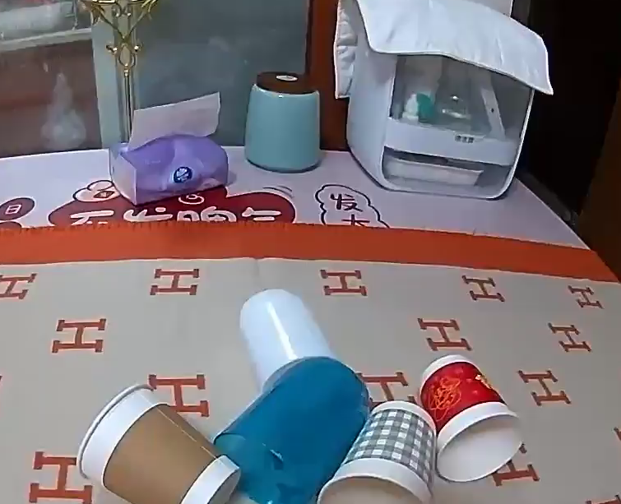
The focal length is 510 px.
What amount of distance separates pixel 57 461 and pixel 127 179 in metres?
0.40

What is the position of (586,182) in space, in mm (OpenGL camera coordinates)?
(1443, 432, -2347)

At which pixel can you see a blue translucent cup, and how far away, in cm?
(294,441), 29.0 cm

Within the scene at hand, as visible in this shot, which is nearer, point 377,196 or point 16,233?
point 16,233

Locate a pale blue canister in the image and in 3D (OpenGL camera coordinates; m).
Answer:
(284,122), at (-0.031, 0.188, -0.721)

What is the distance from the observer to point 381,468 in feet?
0.89

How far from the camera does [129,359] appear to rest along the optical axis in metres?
0.40

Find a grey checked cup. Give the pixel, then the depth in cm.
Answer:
[379,484], 26.7 cm

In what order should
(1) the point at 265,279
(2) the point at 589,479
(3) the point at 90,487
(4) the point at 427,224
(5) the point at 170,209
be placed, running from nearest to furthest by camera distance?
(3) the point at 90,487 < (2) the point at 589,479 < (1) the point at 265,279 < (5) the point at 170,209 < (4) the point at 427,224

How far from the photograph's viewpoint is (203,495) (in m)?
0.25

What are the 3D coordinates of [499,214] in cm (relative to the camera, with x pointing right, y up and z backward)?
(30.3, 7.2, -77.3)

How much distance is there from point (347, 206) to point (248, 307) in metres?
0.32

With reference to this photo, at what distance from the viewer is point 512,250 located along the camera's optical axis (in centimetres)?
67.8

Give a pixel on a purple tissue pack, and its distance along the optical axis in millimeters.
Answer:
[170, 168], 632 millimeters

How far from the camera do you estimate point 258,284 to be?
20.18 inches

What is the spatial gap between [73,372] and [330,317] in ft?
0.80

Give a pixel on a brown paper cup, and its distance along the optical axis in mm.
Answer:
(155, 466), 261 mm

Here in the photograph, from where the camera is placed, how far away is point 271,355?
1.201 feet

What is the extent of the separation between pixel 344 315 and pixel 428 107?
0.37 metres

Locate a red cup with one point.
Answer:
[468, 427]

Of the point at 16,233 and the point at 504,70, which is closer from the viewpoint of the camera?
the point at 16,233

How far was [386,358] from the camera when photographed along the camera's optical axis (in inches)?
17.75

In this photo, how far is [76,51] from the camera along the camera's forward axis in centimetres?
72.9
